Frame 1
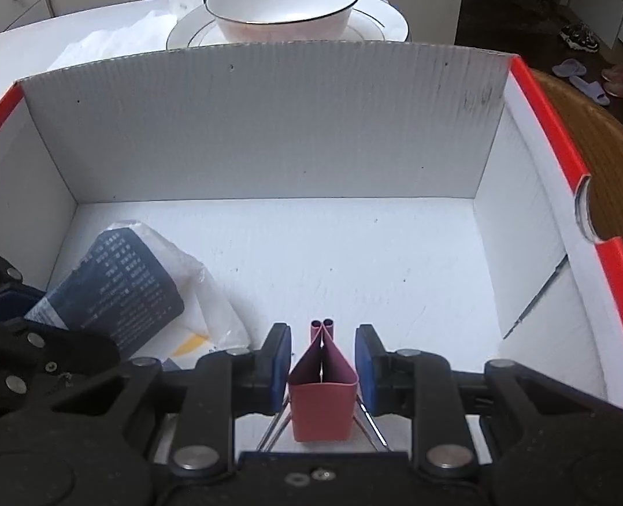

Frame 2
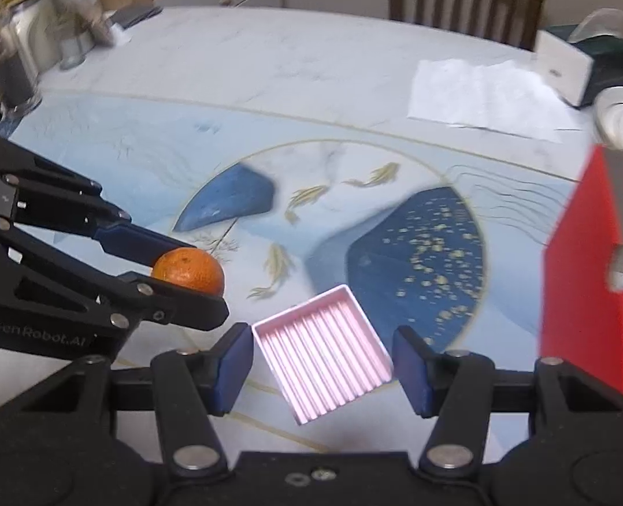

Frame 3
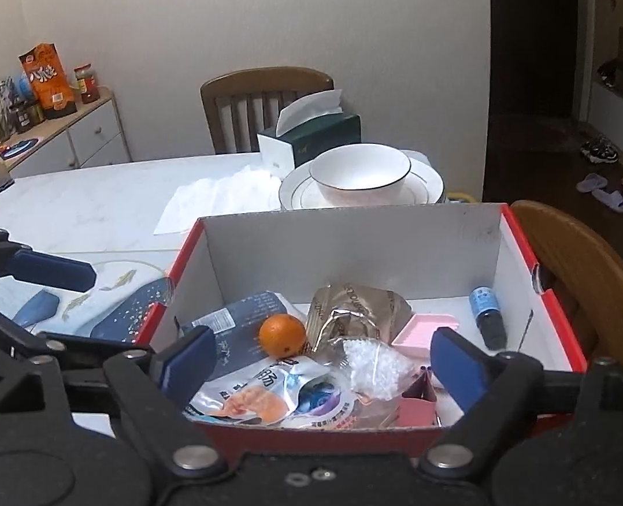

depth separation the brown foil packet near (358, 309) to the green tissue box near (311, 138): 28 cm
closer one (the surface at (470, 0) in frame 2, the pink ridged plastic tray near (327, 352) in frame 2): the pink ridged plastic tray near (327, 352) in frame 2
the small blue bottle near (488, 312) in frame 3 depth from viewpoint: 36 cm
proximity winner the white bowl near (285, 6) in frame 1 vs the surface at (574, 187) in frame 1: the surface at (574, 187) in frame 1
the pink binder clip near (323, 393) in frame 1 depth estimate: 13 cm
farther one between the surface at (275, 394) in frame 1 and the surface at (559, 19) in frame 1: the surface at (559, 19) in frame 1
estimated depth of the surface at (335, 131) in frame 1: 23 cm
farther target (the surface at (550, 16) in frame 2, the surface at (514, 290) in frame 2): the surface at (550, 16) in frame 2
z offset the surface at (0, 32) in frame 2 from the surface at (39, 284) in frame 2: 30 cm
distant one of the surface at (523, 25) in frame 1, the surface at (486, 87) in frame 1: the surface at (523, 25) in frame 1
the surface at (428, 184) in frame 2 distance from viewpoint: 36 cm
